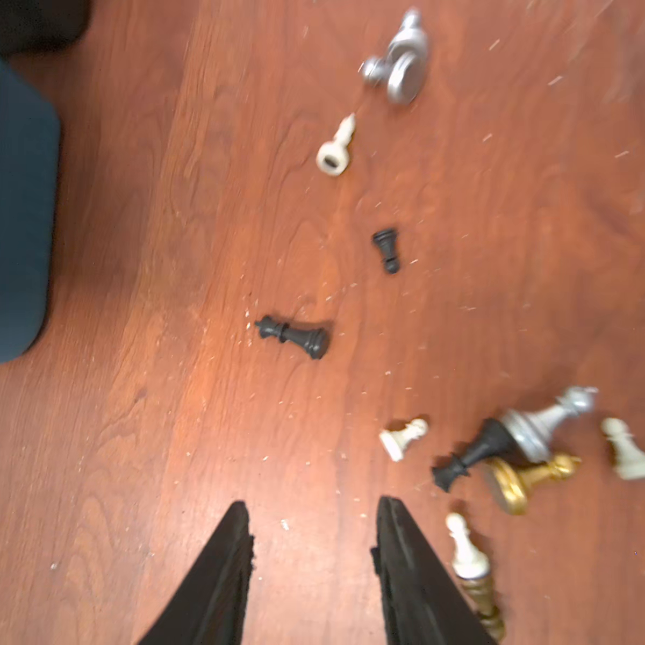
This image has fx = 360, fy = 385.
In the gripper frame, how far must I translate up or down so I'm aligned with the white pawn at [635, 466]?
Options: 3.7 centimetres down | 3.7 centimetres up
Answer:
3.7 centimetres down
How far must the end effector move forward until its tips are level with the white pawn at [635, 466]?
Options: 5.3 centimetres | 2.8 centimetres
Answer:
5.3 centimetres
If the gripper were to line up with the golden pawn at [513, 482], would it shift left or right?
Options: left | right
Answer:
right
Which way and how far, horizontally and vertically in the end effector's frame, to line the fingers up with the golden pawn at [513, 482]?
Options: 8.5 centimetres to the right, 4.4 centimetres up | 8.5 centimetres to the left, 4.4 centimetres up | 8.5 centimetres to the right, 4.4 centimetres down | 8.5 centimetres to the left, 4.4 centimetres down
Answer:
8.5 centimetres to the right, 4.4 centimetres down
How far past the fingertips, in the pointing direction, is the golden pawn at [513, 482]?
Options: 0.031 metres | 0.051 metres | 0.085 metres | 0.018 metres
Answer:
0.051 metres
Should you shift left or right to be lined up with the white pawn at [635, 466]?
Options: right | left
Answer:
right
